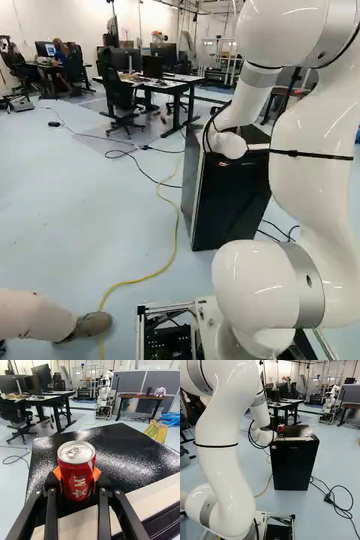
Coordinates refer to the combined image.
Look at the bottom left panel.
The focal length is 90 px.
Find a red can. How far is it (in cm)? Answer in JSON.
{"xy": [77, 472], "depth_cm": 12.1}
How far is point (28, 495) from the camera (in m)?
0.204
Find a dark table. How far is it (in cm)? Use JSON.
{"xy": [141, 396], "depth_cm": 218.8}
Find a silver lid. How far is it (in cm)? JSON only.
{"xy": [75, 452], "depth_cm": 12.9}
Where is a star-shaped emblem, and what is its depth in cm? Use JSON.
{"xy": [79, 493], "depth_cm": 15.4}
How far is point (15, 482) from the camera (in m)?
1.153
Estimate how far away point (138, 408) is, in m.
2.735
